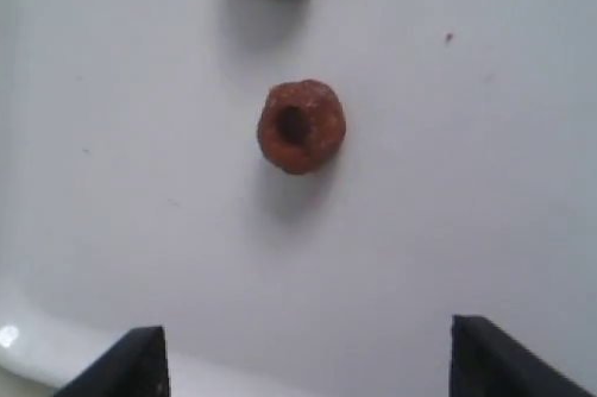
What is the separation between the fingertips and the white tray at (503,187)? approx 7.8 centimetres
